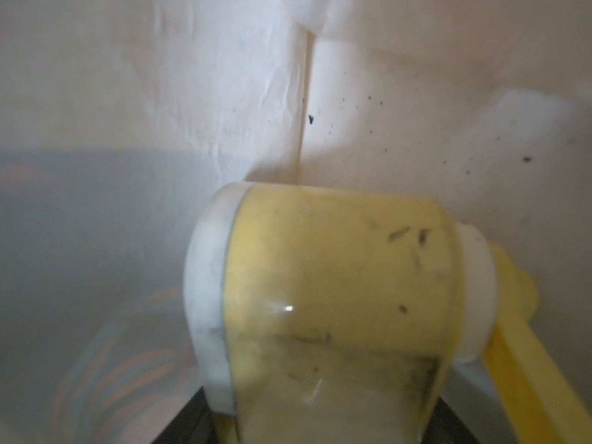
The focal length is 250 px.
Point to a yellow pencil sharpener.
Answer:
[334,277]

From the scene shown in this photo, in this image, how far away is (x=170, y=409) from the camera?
0.445 ft

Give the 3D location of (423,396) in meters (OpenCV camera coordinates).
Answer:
(0.030, 0.039, 0.059)

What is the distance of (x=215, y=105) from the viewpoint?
7.6cm

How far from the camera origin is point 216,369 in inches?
2.41

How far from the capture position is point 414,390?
59mm

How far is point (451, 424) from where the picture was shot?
67 millimetres

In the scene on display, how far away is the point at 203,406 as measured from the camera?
72 mm

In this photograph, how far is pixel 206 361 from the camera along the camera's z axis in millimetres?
61

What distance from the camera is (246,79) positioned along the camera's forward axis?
0.076 m
